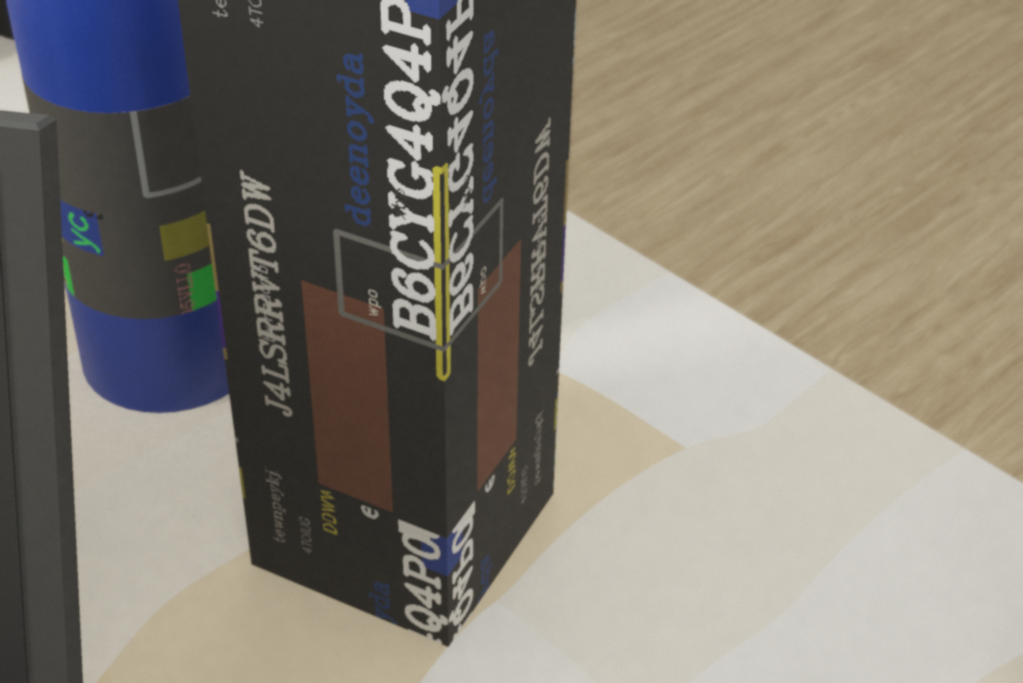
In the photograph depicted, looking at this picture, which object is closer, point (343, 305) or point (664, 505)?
point (343, 305)

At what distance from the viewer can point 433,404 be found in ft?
1.329

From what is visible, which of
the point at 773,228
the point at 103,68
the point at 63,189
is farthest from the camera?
the point at 773,228

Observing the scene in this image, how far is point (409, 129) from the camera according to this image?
0.355m

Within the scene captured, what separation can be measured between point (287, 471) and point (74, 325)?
122 mm

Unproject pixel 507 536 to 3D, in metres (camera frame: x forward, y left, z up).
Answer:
(0.481, 0.001, -0.057)

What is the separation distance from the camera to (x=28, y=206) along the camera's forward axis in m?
0.311

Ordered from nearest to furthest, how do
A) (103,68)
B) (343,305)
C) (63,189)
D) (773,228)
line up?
(343,305) → (103,68) → (63,189) → (773,228)

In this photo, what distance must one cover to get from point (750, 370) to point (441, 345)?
19.2cm

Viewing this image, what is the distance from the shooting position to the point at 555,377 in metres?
0.475

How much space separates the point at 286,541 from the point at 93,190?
116 mm

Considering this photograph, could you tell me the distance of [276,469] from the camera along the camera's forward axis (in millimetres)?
452

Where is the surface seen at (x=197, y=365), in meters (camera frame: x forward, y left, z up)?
(0.527, 0.100, -0.008)

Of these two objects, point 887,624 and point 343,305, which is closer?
point 343,305

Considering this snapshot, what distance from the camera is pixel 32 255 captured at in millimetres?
315

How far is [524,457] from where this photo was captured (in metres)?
0.473

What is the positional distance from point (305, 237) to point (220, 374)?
15.6 centimetres

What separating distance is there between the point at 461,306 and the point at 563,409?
0.153 metres

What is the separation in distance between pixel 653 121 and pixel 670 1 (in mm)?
328

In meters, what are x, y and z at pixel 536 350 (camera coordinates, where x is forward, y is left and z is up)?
(0.453, -0.007, -0.003)

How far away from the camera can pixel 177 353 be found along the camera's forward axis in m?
0.521

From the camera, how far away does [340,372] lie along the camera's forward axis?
16.32 inches
